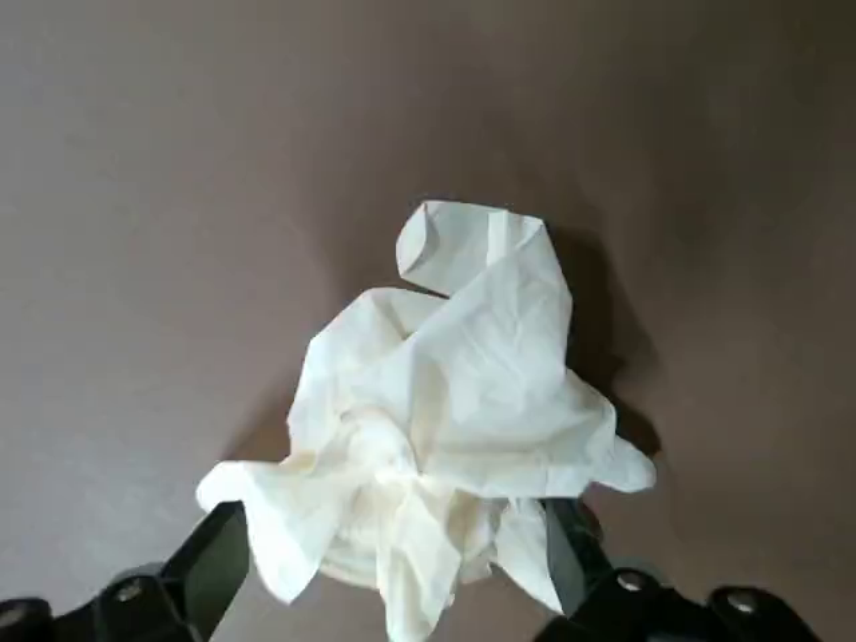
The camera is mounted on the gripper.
gripper move toward the gloves at [428, 415]: 0.3 inches to the right / 1.1 inches up / 0.1 inches back
